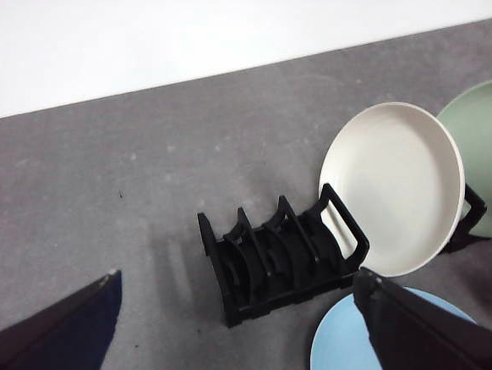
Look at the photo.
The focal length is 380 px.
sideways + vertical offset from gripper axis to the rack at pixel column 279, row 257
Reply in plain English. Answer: The sideways and vertical offset from the gripper's axis to the rack at pixel column 279, row 257 is 51mm to the right and 168mm down.
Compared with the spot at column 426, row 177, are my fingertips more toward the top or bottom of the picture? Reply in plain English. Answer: The fingertips are nearer the bottom of the picture than the spot at column 426, row 177.
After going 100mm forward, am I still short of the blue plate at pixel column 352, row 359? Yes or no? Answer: yes
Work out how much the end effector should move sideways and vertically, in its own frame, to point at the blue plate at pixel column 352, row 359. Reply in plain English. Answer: In the gripper's frame, pointing the fingers straight at the blue plate at pixel column 352, row 359 calls for a shift of 124mm to the right and 237mm down.
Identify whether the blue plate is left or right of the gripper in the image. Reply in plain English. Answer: In this image, the blue plate sits on the gripper's right.
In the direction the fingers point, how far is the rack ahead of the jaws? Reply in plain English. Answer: To be level with the rack, the gripper must still advance 327mm.
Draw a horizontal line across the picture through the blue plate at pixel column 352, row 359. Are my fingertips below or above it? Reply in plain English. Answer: The fingertips appear above the blue plate at pixel column 352, row 359 in the picture.
